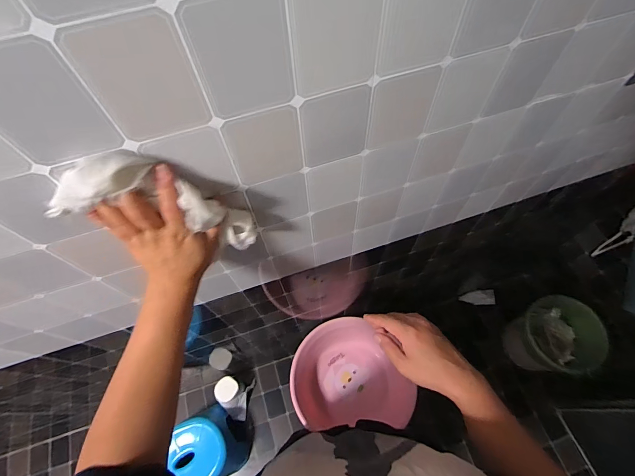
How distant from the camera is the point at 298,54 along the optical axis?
0.272m

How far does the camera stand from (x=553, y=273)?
4.164 ft

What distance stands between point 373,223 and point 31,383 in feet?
4.792

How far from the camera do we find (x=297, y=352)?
101.4 cm

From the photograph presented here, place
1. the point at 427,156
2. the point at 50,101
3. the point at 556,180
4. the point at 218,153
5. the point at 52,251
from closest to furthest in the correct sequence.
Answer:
the point at 50,101
the point at 218,153
the point at 52,251
the point at 427,156
the point at 556,180

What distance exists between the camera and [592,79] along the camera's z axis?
43.0 cm

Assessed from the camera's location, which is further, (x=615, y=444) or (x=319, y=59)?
(x=615, y=444)

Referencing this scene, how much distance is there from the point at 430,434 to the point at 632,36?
1.078 m

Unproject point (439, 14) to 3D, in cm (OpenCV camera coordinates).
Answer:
(10.0, -18.5, 28.1)

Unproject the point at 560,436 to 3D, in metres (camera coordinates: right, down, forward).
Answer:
(0.887, 0.727, 1.242)

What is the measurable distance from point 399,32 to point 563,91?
284 millimetres

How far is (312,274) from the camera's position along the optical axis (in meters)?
1.213

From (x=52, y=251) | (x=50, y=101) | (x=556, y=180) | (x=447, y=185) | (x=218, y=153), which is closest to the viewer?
(x=50, y=101)

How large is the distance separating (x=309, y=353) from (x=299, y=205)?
0.772 m

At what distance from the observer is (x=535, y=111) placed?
1.476 ft

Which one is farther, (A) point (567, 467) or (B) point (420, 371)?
(A) point (567, 467)

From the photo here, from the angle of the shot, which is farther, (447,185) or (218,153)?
(447,185)

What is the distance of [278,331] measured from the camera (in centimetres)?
139.0

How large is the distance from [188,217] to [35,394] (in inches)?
57.79

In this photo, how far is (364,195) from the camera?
0.491 metres

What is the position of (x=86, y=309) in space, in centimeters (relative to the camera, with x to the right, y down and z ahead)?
(-35.2, 10.9, 51.7)

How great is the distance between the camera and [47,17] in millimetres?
199

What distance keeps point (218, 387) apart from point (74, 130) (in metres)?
1.160
